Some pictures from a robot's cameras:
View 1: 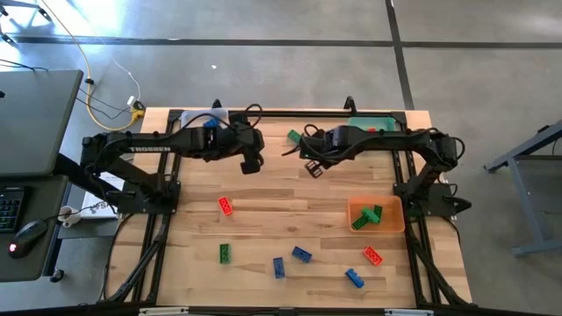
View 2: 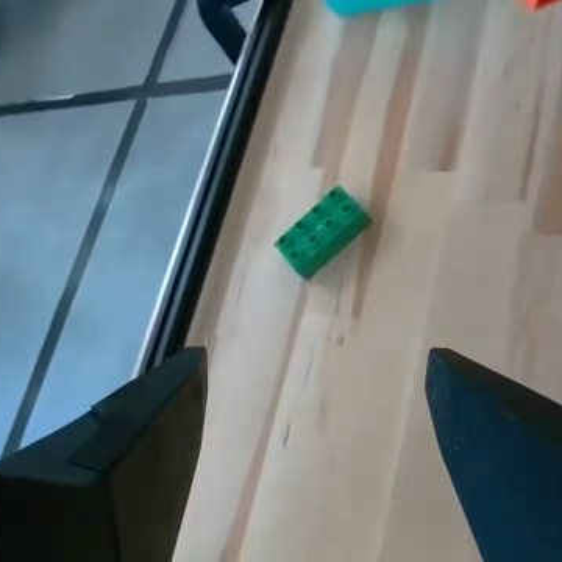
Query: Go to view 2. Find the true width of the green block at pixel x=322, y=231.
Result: 36 millimetres
